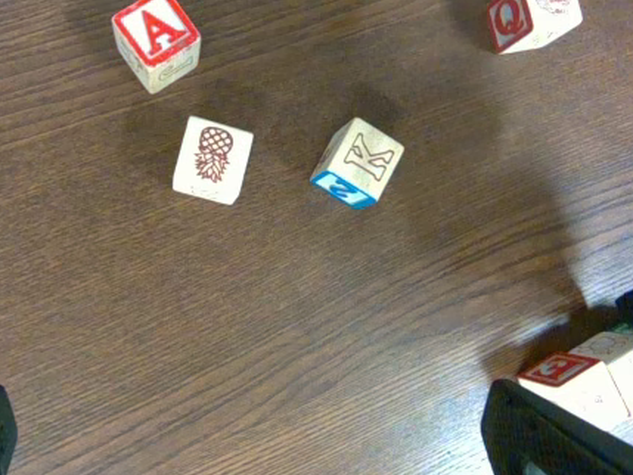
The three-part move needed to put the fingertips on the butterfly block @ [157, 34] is 1.7 inches left, 2.4 inches up and 6.6 inches forward.
